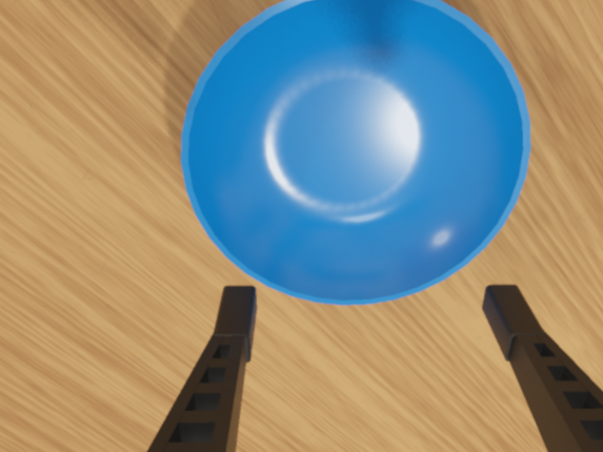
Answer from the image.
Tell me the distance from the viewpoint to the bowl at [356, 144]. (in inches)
10
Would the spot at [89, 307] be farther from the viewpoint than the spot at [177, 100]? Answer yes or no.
Yes
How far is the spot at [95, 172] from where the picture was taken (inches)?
11
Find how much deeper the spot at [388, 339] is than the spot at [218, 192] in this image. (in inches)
3
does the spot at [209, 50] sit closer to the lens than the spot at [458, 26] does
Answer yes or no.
No
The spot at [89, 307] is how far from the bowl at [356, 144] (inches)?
7
